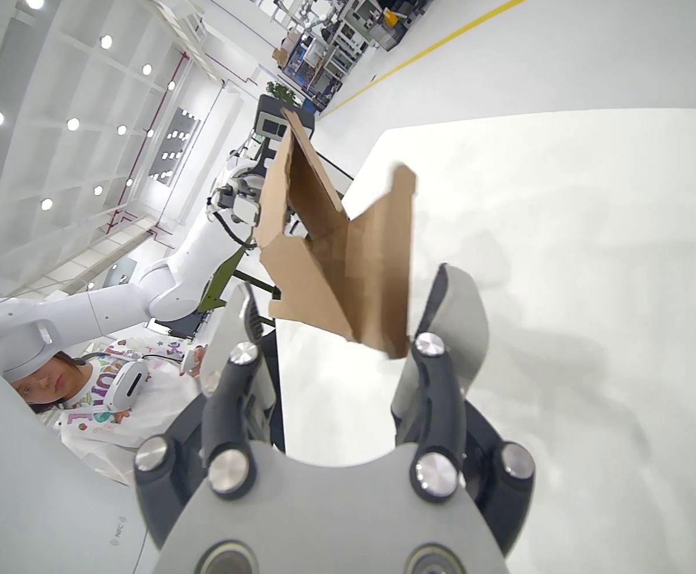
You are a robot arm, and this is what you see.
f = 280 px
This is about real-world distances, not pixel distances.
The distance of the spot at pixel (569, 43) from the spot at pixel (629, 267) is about 147.3 cm.
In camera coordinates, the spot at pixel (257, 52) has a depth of 403.0 cm.
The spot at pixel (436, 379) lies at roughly 7.5 cm from the camera.
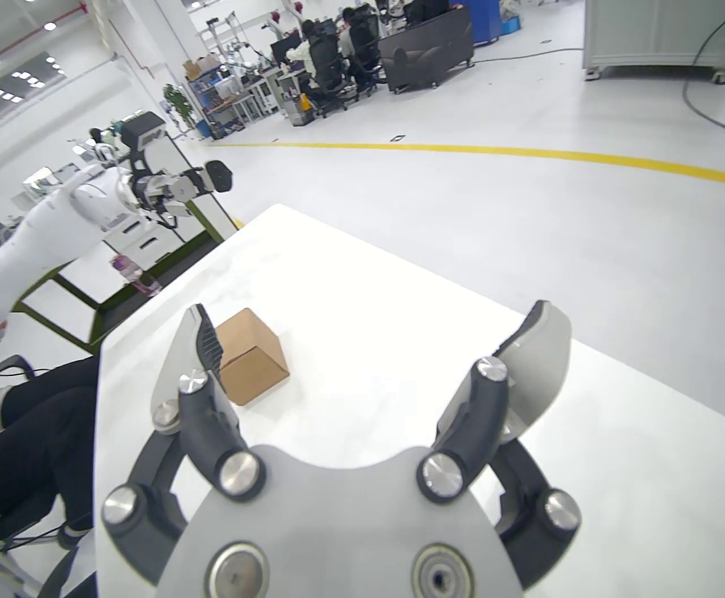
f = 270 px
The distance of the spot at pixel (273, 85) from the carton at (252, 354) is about 417.2 cm.
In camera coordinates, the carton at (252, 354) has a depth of 33.4 cm.
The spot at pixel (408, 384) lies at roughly 31.0 cm from the camera.
